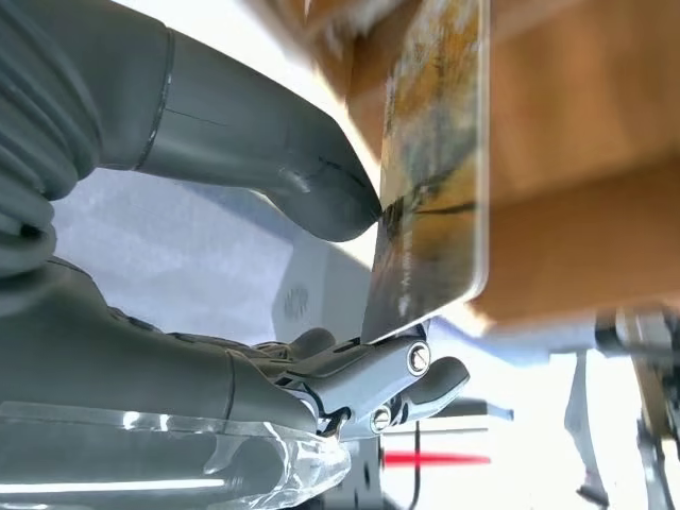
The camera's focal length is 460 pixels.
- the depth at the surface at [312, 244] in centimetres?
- Approximately 126.2cm
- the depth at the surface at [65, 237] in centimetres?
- Approximately 205.1cm
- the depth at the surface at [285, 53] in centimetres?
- Approximately 21.6cm
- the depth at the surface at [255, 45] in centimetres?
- Approximately 21.1cm
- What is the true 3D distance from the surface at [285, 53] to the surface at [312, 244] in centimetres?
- Approximately 105.0cm
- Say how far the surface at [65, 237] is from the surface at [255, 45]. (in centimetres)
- Approximately 217.0cm
